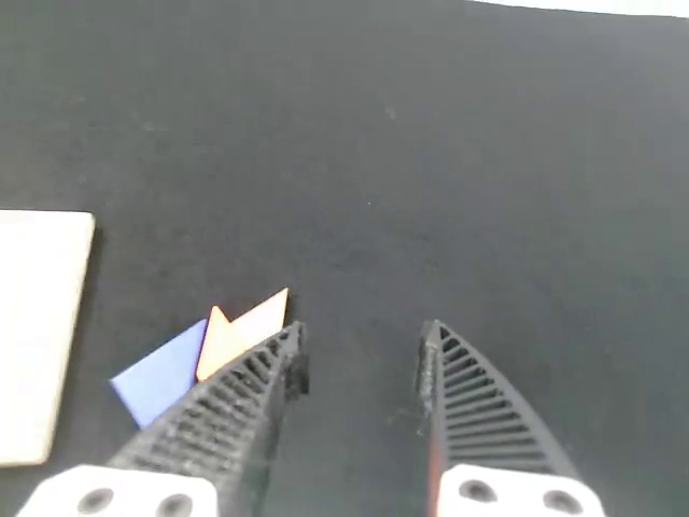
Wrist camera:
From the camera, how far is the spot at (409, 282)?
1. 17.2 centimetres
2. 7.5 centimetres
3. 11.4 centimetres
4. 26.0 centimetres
4

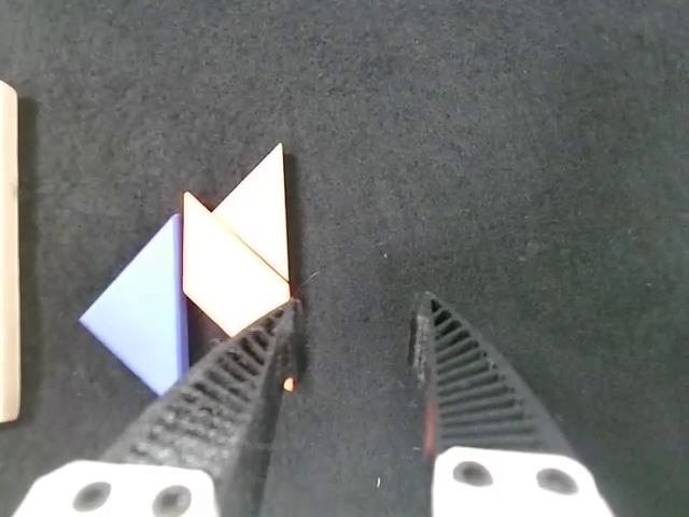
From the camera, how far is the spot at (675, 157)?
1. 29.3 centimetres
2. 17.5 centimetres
2

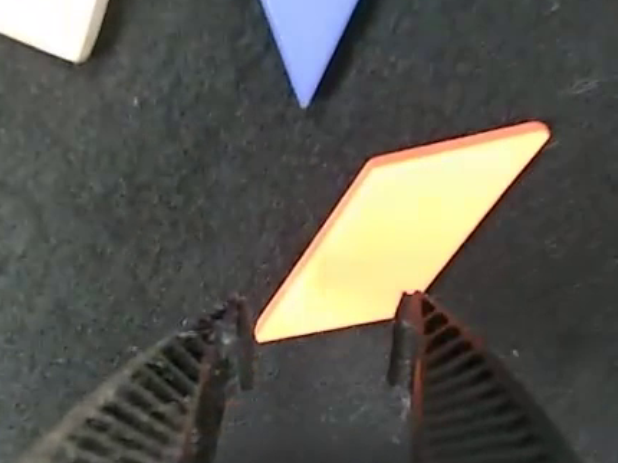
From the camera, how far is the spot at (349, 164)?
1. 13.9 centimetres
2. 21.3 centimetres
1

